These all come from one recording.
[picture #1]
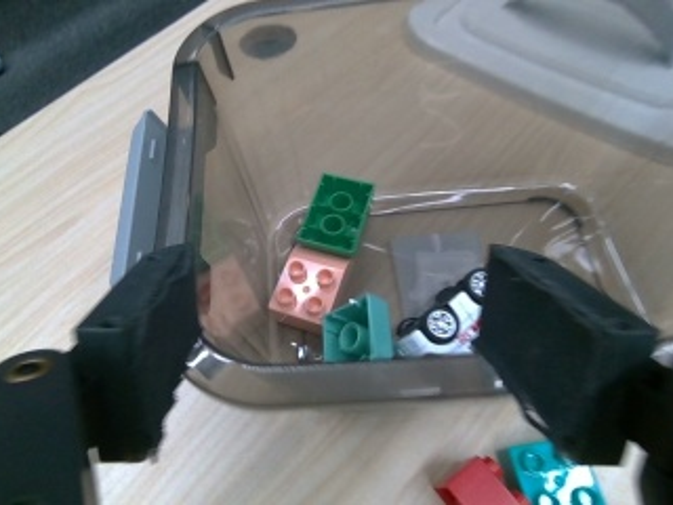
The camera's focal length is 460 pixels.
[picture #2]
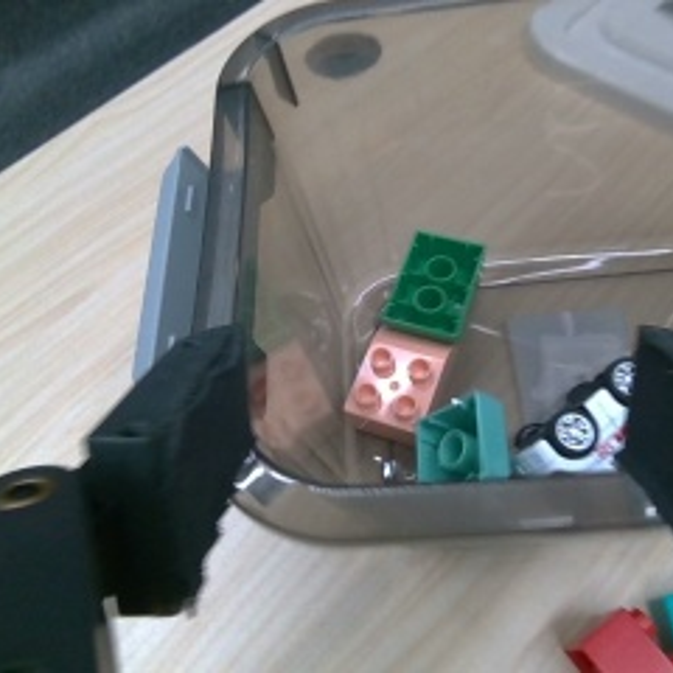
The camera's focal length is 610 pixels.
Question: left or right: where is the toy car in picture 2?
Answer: right

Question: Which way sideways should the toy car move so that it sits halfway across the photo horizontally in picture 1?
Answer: left

